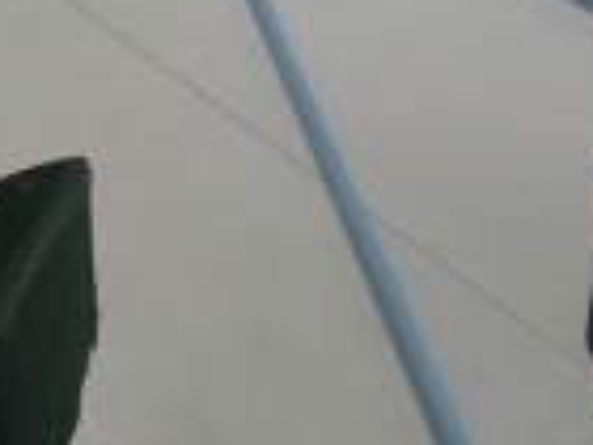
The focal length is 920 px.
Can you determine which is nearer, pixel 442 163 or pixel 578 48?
pixel 442 163

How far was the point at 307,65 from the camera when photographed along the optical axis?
0.25 metres

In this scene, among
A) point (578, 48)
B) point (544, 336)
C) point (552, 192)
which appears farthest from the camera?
point (578, 48)

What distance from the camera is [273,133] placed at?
0.777 ft

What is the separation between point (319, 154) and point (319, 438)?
0.248 ft

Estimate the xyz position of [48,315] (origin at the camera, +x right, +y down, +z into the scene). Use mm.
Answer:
(-22, 8, 82)

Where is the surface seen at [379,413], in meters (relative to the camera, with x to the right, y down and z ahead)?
(0.016, 0.038, 0.187)

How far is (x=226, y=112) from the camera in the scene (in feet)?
0.80

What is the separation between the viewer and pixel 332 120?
0.24 metres

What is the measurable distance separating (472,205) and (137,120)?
90mm

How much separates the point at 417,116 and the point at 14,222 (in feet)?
0.54

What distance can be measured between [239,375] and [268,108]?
3.10 inches

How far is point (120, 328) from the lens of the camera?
20.3cm

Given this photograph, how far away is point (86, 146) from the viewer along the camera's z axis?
237 millimetres

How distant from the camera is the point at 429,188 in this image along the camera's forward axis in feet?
0.73

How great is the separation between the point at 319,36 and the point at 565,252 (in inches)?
3.71

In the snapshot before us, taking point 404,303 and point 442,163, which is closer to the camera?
point 404,303

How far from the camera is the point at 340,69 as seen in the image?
0.821 ft

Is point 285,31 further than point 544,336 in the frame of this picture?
Yes

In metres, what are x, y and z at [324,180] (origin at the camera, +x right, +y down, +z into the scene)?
(0.006, -0.011, 0.226)

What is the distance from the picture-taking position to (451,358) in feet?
0.64

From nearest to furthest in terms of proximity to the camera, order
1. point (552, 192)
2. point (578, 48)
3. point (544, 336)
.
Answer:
point (544, 336) < point (552, 192) < point (578, 48)
